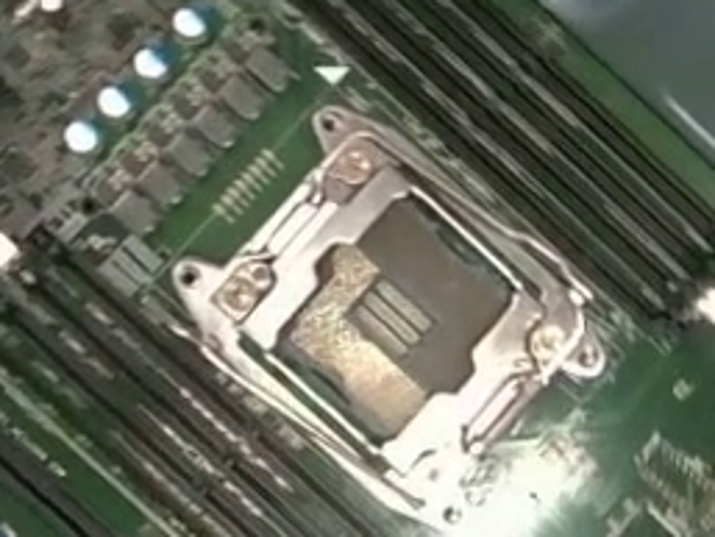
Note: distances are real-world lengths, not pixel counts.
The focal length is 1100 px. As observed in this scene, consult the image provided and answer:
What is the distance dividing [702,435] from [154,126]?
0.171m

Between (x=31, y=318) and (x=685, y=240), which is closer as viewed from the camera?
(x=31, y=318)

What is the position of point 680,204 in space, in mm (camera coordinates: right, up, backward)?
(87, 17, -308)

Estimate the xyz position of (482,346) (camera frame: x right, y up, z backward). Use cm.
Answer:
(3.3, -2.1, -29.6)

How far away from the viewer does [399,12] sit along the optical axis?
30.1 cm

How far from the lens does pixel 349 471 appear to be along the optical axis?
11.54 inches

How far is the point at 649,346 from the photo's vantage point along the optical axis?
309mm

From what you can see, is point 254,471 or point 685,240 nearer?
point 254,471

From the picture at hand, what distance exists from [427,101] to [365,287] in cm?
5.3

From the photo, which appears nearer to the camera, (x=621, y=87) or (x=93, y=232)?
(x=93, y=232)

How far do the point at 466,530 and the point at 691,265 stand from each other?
3.70 inches

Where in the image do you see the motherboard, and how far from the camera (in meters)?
(196, 140), 0.290 meters

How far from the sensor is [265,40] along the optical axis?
0.296 meters

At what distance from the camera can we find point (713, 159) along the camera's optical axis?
0.313 metres

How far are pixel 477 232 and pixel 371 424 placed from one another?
0.059 meters

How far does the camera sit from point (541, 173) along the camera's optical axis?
303 millimetres

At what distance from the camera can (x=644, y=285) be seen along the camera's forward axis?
0.309m

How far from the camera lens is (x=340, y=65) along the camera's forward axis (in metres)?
0.300
